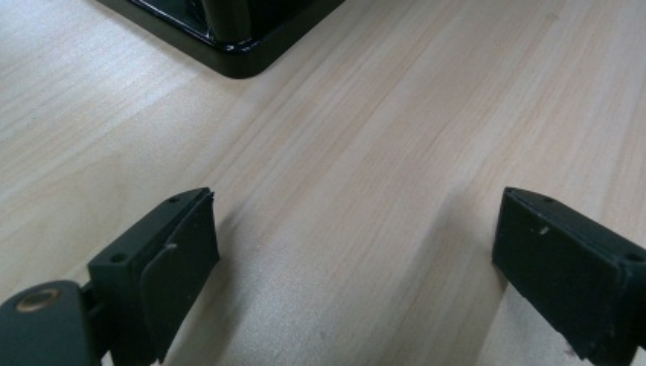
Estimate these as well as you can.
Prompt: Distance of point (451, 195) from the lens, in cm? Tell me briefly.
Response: The distance between the lens and point (451, 195) is 11.1 cm.

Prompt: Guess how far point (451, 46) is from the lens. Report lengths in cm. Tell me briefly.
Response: The depth of point (451, 46) is 14.6 cm.

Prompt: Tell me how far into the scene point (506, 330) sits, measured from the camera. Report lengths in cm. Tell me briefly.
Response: Point (506, 330) is at a depth of 9.2 cm.

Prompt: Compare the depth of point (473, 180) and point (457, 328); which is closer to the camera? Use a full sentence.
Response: Comparing how far point (473, 180) and point (457, 328) are from the camera, the nearer is point (457, 328).

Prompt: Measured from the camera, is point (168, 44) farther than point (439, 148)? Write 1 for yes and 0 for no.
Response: 1

